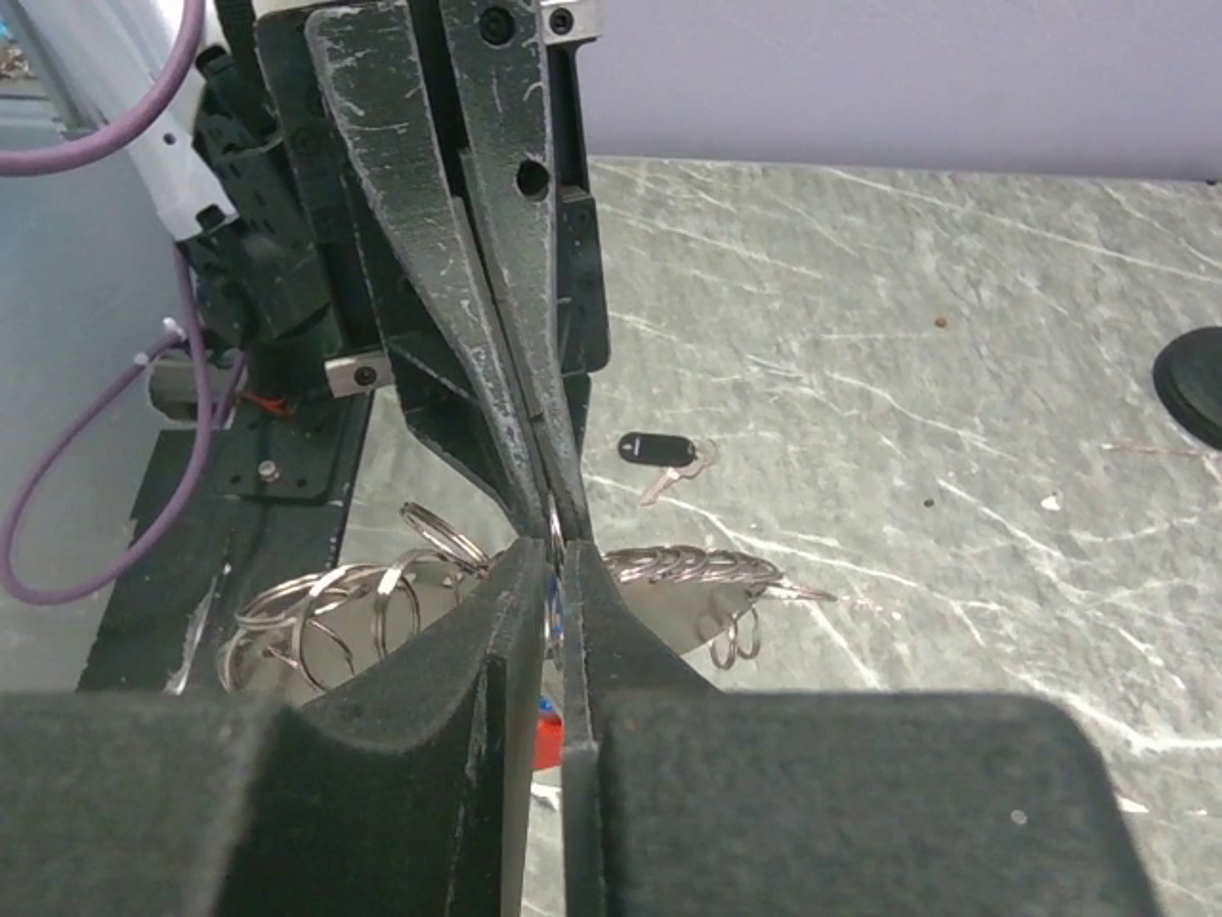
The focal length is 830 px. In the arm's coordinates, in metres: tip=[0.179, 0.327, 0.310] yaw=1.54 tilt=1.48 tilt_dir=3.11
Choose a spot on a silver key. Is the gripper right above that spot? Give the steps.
Silver key: pixel (690, 472)
Spot straight below the gripper: (556, 856)
Gap right in the picture ≈ 0.079 m
Gap up in the picture ≈ 0.221 m
Picture right, in the arm's axes = (cos(yaw), sin(yaw)) = (cos(1.54), sin(1.54)) = (0.031, 1.000)
Picture up, in the arm's axes = (-sin(yaw), cos(yaw)) = (-1.000, 0.031)
Move = gap right × picture right + gap up × picture up = 0.079 × (0.031, 1.000) + 0.221 × (-1.000, 0.031) = (-0.219, 0.086) m
Target = tip + move = (0.179, 0.327) + (-0.219, 0.086) = (-0.040, 0.413) m
Distance to move = √((-0.219)² + 0.086²) = 0.235 m
Lined up (within 0.02 m)? 0.235 ≥ 0.02, so no
